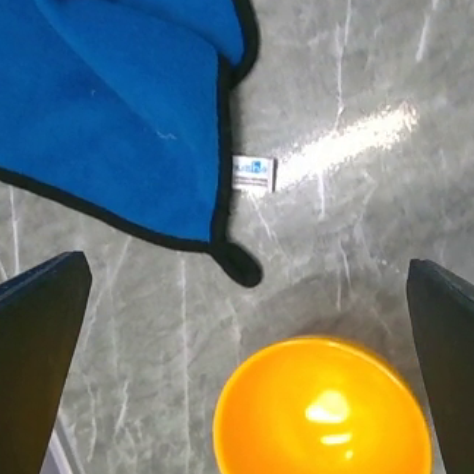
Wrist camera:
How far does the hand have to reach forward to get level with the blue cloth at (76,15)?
Approximately 20.9 centimeters
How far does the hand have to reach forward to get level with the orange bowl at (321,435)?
Approximately 2.5 centimeters
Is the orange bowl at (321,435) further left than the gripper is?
No
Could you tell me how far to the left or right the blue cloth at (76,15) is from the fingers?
Left: 10.8 centimeters
